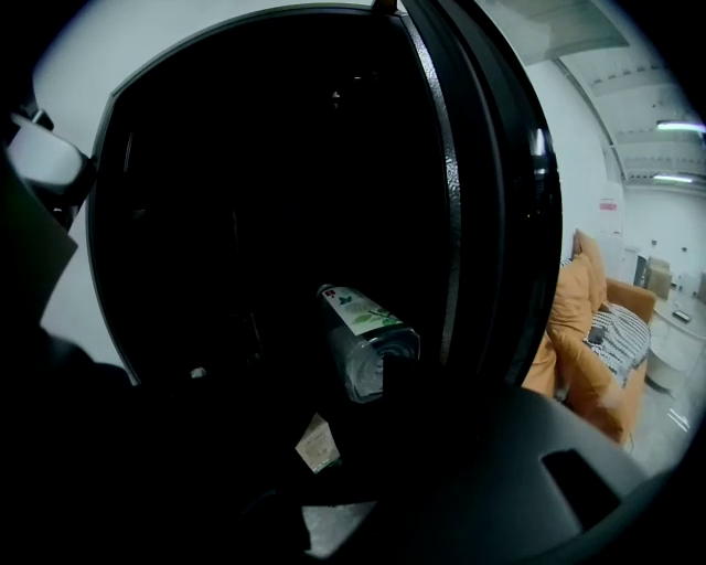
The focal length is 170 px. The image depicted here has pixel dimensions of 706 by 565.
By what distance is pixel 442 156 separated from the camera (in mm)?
91
